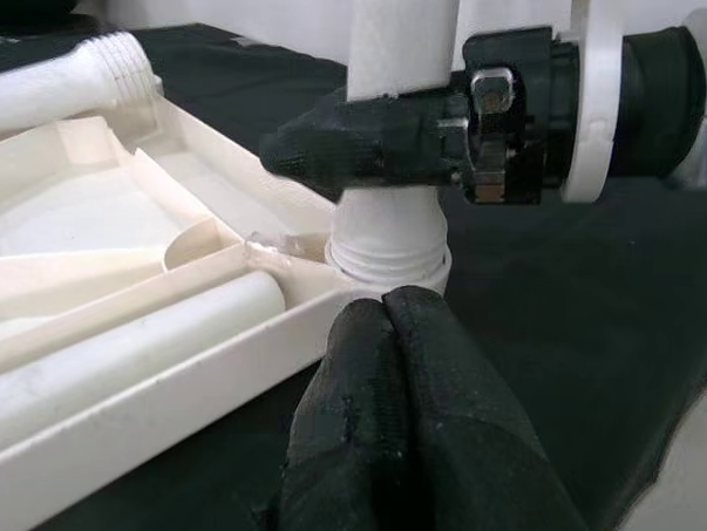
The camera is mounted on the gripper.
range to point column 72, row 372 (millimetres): 173
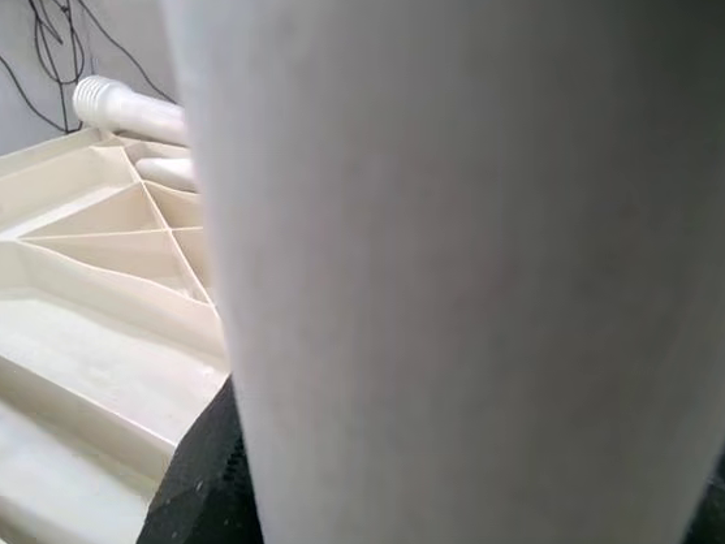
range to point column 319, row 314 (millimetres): 49
